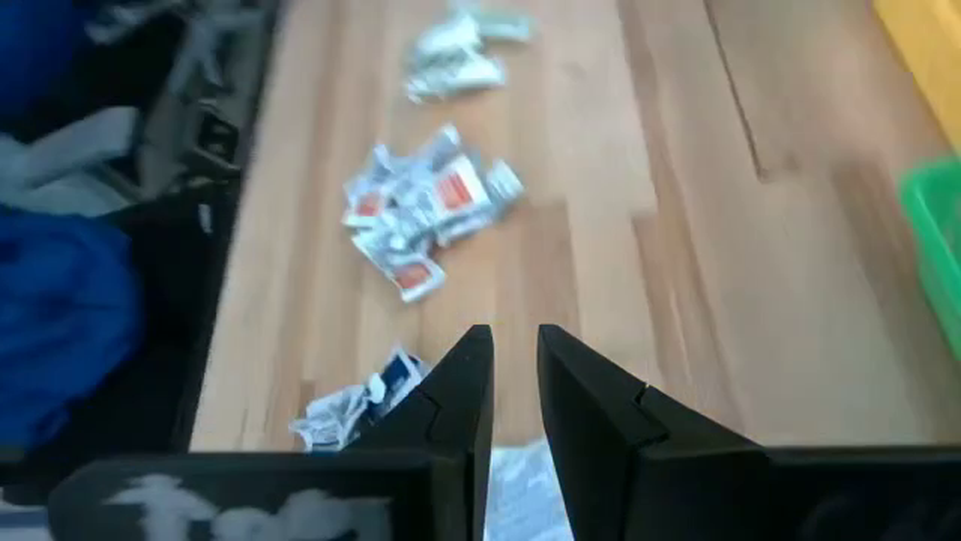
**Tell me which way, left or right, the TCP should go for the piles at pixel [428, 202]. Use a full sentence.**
Relative to the end effector, the piles at pixel [428, 202] falls on the left.

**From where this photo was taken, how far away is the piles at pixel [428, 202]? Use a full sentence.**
The piles at pixel [428, 202] appears at a camera distance of 28.5 cm.

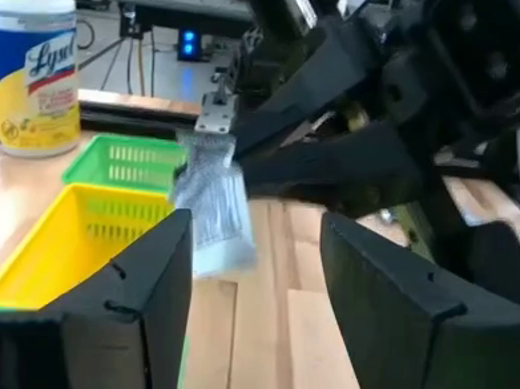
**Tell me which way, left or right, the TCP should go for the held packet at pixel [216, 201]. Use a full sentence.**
Relative to the end effector, the held packet at pixel [216, 201] falls on the left.

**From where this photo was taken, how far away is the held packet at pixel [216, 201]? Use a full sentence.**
The held packet at pixel [216, 201] appears at a camera distance of 12.8 cm.

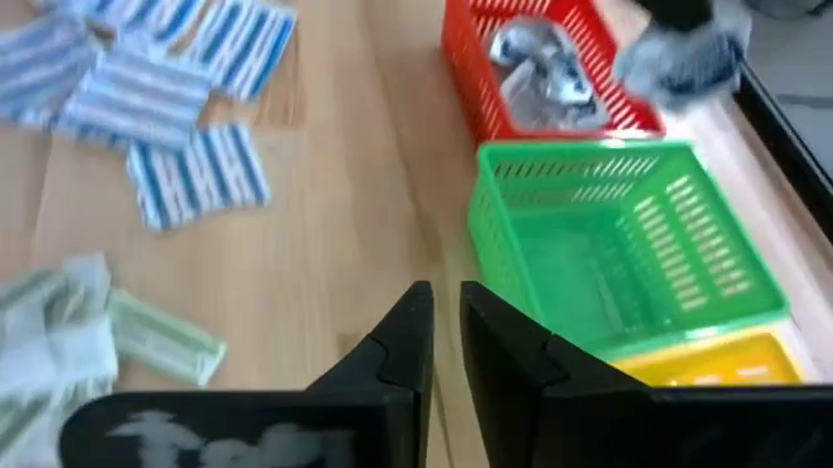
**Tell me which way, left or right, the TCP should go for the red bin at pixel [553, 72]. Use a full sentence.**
Relative to the end effector, the red bin at pixel [553, 72] falls on the right.

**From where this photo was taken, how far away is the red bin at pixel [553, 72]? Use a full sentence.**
The red bin at pixel [553, 72] appears at a camera distance of 26.7 cm.

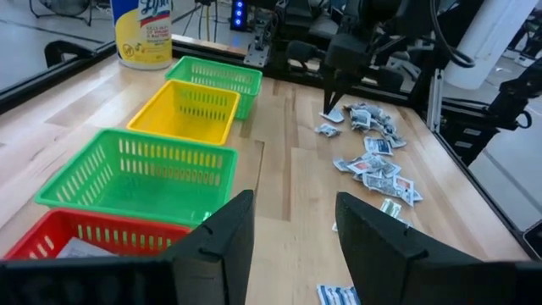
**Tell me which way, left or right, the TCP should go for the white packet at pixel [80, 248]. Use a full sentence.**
Relative to the end effector, the white packet at pixel [80, 248] falls on the left.

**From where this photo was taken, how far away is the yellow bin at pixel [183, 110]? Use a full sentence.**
The yellow bin at pixel [183, 110] appears at a camera distance of 44.8 cm.

